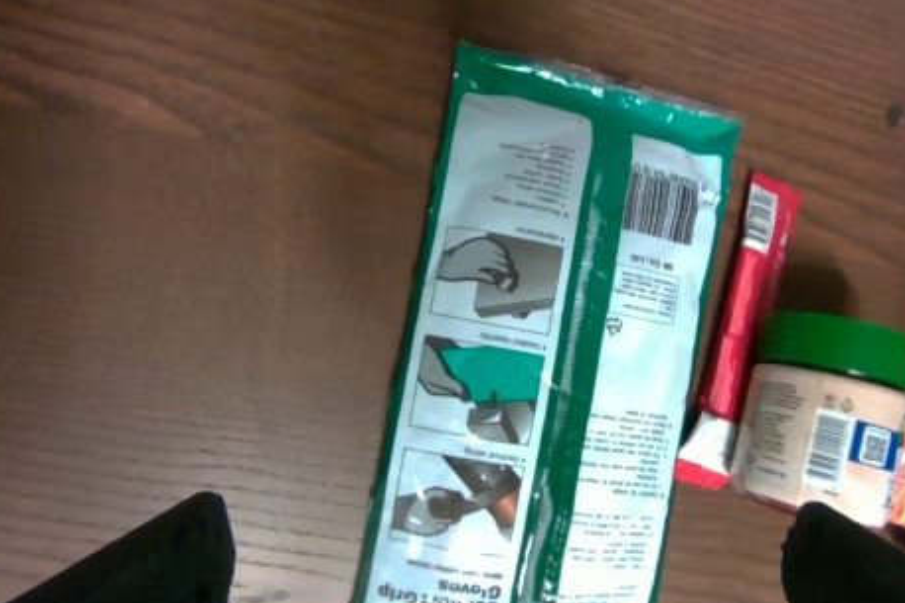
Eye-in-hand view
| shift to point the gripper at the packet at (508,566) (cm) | 0.3 left; 14.3 down |
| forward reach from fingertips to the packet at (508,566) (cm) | 12.4 |
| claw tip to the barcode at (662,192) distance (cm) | 22.8 |
